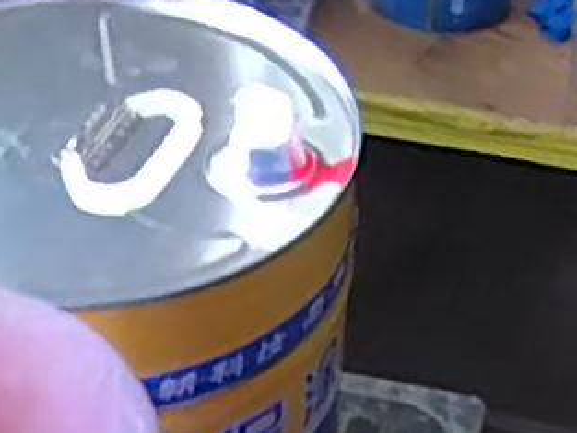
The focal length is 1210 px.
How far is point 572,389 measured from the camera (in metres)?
2.07

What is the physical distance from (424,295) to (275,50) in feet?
4.78

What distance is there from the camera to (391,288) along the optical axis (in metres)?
2.08

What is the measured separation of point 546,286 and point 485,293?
106 millimetres

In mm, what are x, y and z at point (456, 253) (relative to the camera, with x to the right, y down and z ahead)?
(288, 63, 2070)

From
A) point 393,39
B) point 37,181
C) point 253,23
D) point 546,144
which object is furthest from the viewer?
point 393,39

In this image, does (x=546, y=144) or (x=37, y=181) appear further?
(x=546, y=144)

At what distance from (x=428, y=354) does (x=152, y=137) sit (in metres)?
1.54

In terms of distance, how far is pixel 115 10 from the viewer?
2.191 feet

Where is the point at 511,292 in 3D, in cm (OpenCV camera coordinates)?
(38.3, 13.0, 206.2)

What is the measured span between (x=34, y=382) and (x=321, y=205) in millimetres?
325

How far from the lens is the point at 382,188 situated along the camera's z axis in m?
2.05

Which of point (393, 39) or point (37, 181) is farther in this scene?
point (393, 39)

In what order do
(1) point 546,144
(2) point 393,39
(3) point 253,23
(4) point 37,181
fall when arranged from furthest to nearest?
(2) point 393,39 > (1) point 546,144 > (3) point 253,23 > (4) point 37,181

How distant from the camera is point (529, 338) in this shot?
2066 mm

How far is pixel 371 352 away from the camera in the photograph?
207.5 centimetres

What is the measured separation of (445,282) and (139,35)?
1.48m

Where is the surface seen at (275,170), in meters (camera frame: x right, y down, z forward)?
(-0.006, -0.021, 0.559)

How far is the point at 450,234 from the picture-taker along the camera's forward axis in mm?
2065

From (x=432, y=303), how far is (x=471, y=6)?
1085 mm

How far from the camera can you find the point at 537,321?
6.788 ft

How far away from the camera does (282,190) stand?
560 millimetres
